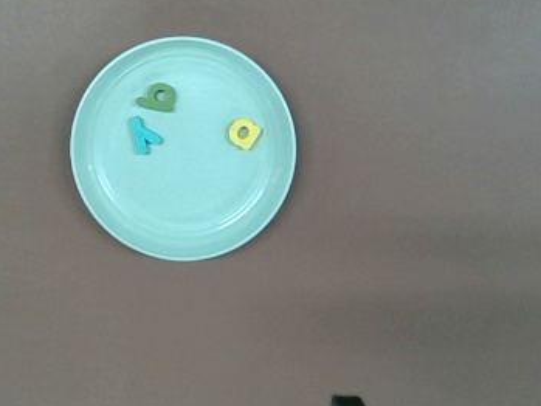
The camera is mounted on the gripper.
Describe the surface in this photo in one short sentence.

It is a plain, brownish surface.

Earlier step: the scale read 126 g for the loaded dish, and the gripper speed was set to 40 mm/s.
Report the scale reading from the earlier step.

126 g

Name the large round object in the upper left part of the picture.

a light green plate

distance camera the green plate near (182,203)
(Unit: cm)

Approximately 55.2 centimetres

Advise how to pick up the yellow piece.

Pinch it gently by its outer edges.

